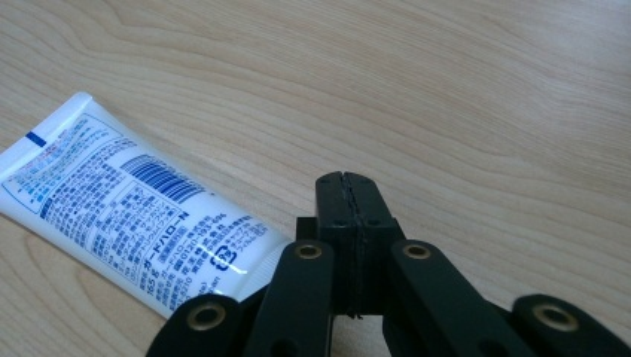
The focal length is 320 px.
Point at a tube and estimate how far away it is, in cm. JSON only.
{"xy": [95, 191], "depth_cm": 11.7}
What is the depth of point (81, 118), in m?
0.14
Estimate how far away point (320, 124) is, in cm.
15.8
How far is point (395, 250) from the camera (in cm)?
7.1
